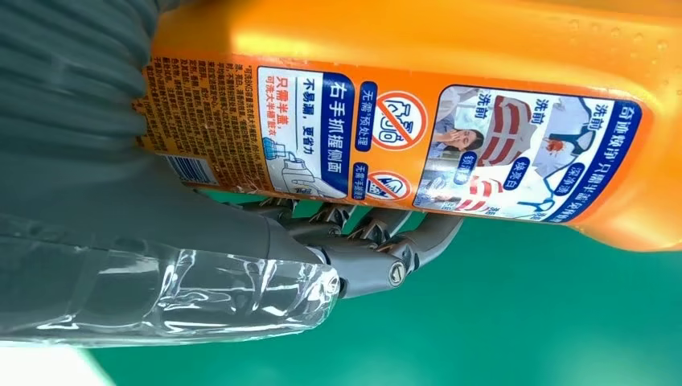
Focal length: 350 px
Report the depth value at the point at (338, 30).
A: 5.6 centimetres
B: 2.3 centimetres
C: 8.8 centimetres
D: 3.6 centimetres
C

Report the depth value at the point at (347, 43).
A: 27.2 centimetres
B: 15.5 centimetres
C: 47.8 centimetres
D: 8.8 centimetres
D

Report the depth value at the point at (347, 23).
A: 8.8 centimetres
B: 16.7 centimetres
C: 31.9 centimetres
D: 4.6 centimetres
A

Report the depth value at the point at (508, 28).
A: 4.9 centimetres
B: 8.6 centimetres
B

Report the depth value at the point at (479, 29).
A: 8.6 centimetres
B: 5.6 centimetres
A

